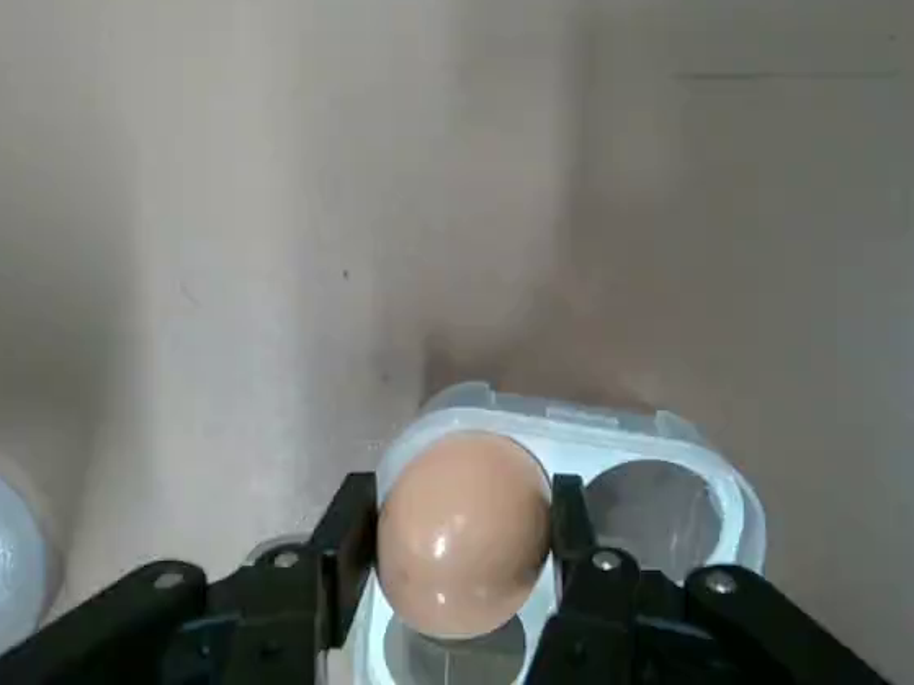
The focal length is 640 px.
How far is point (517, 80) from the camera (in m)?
0.185
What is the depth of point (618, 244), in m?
0.191
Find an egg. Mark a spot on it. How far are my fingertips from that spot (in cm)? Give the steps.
Where the fingertips would meet: at (466, 507), depth ~ 15.6 cm
Egg: at (461, 528), depth ~ 13.1 cm
Forward = object depth - fingertip depth = 13.1 - 15.6 = -2.5 cm
Right of the fingertips ~ 0.0 cm
Down from the fingertips ~ -0.4 cm
Distance = sqrt(forward**2 + right**2 + down**2) = sqrt((-2.5)**2 + 0.0**2 + (-0.4)**2) = 2.5 cm
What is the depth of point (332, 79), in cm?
18.7
